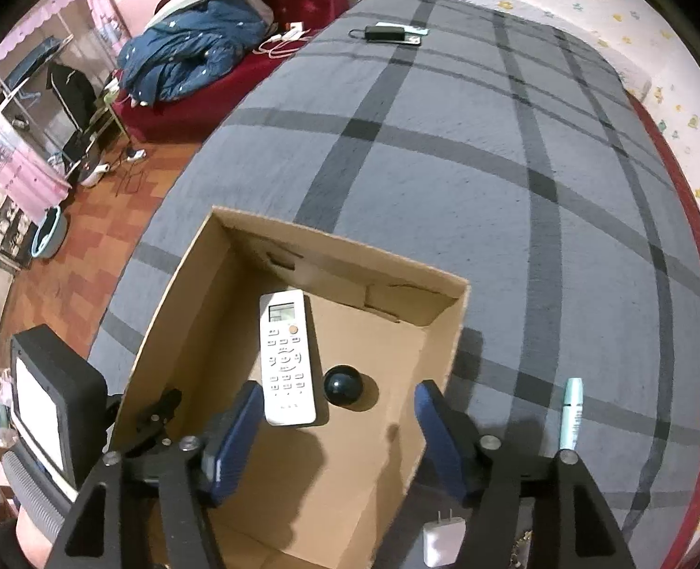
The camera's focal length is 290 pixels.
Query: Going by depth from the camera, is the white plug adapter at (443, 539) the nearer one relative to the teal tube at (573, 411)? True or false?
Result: True.
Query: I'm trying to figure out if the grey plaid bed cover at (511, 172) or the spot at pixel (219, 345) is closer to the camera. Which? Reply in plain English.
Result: Of the grey plaid bed cover at (511, 172) and the spot at pixel (219, 345), nearest the camera position is the spot at pixel (219, 345).
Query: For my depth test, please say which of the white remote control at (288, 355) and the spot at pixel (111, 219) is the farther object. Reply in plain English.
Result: Seen from the camera, of the white remote control at (288, 355) and the spot at pixel (111, 219) the further one is the spot at pixel (111, 219).
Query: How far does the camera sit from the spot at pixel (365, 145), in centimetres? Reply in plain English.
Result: In camera coordinates, the spot at pixel (365, 145) has a depth of 39.6 cm.
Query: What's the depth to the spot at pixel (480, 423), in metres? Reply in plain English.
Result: The spot at pixel (480, 423) has a depth from the camera of 0.247 m.
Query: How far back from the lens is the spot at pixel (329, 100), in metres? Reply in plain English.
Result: The spot at pixel (329, 100) is at a depth of 0.453 m.
